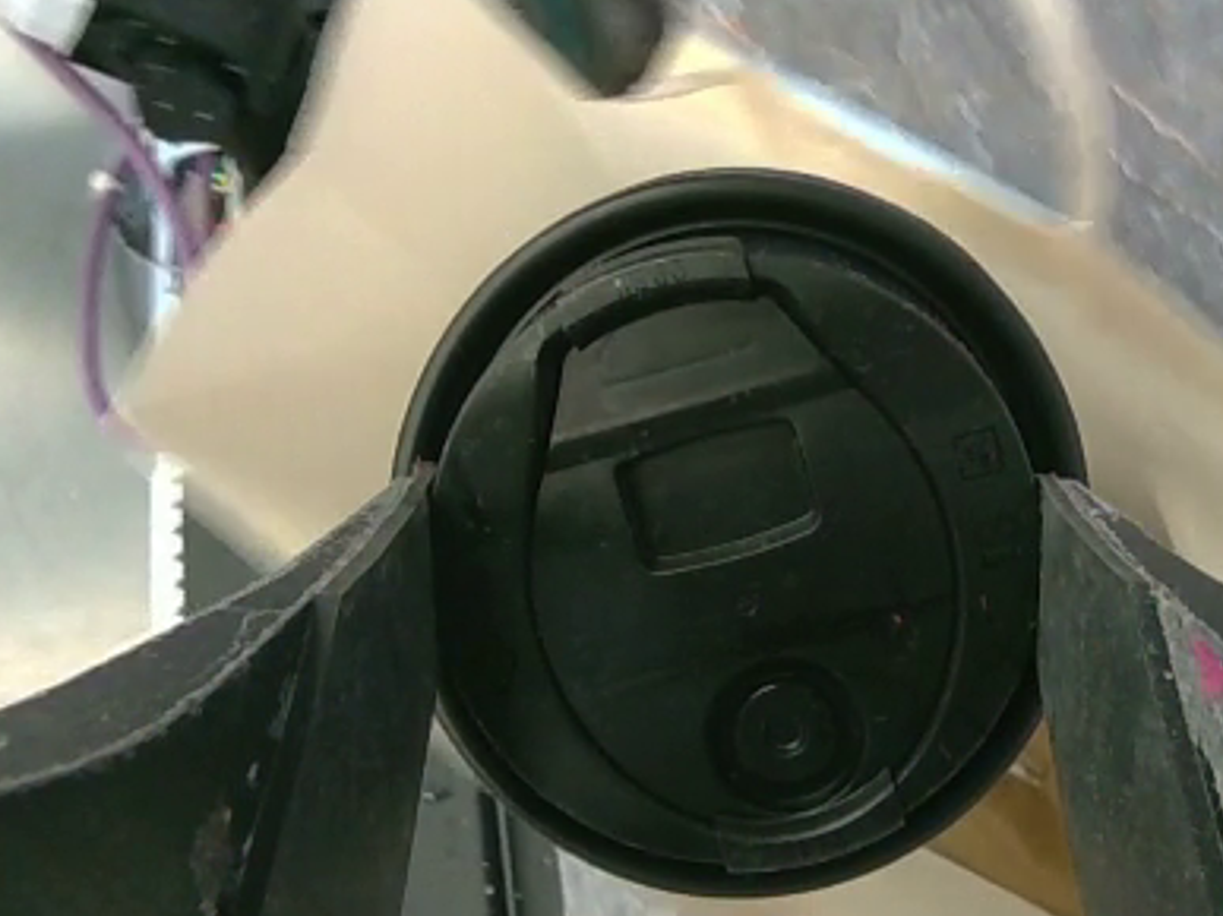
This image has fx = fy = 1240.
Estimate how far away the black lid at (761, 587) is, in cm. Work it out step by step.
Real size ~ 8.5 cm
Edges: (695, 174), (810, 885)
Apparent size = sqrt((810 - 695)**2 + (885 - 174)**2) = 720 px
Depth = focal length * real size / apparent size = 1240 * 8.5 / 720 = 14.6 cm
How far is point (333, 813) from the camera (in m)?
0.105
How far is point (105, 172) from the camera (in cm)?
56.2
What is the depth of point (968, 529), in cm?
14.1
